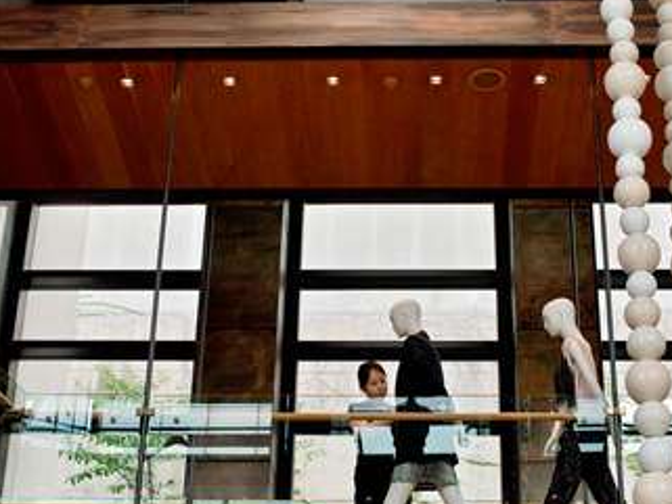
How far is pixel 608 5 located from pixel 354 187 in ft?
19.7

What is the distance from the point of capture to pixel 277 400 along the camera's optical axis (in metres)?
8.96

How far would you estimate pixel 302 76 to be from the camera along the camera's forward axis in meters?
7.26

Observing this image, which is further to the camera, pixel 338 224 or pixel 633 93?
pixel 338 224

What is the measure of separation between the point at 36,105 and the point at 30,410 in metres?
2.34

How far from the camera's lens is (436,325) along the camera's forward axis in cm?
974

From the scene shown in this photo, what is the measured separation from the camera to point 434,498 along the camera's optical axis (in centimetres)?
579

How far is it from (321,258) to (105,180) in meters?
2.06

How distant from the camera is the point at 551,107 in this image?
7543mm

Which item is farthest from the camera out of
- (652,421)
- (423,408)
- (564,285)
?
(564,285)

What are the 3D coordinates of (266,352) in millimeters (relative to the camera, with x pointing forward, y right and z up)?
(9467, -530, -773)

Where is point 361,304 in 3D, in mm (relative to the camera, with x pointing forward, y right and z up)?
(9866, 202, -420)

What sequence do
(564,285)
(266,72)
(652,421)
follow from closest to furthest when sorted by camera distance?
(652,421) → (266,72) → (564,285)

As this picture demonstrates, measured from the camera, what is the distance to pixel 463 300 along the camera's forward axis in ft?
32.3

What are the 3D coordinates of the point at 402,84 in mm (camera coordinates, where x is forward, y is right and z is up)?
(7311, 397, 989)

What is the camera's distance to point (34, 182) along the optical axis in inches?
347

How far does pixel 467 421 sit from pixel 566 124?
2.57 m

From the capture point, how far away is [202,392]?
30.9 feet

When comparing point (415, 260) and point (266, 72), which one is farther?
point (415, 260)

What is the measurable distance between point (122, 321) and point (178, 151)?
2.14 m

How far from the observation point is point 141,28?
7032mm

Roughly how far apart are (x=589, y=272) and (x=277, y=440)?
3.67 metres

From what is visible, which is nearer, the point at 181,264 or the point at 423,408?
the point at 423,408
